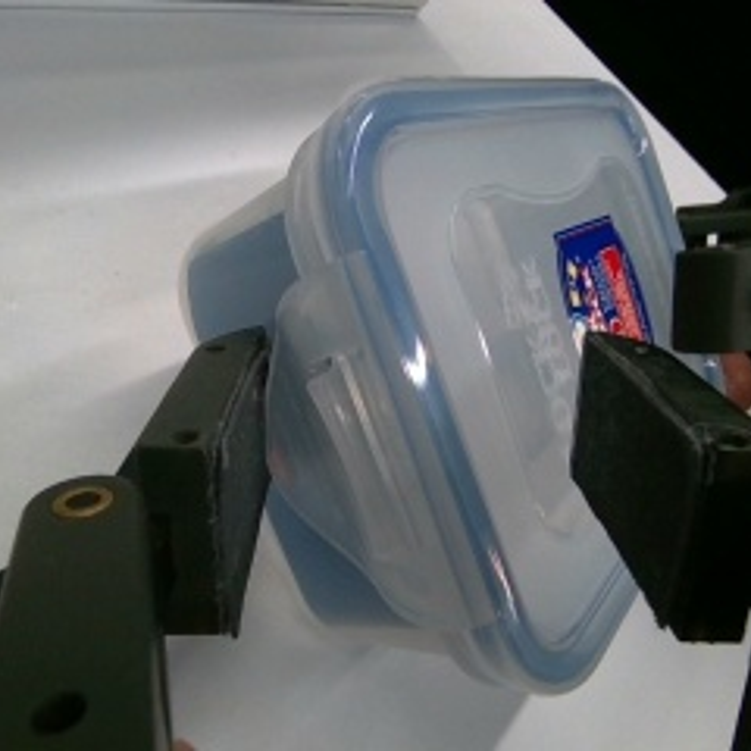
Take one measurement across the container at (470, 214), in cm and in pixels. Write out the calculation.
Actual size ≈ 10.2 cm
Edges: (382, 643), (458, 79)
Size in the image = √((458 − 382)² + (643 − 79)²) = 569 px
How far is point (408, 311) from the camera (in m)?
0.094
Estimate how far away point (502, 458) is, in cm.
10.2
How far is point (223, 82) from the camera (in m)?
0.209
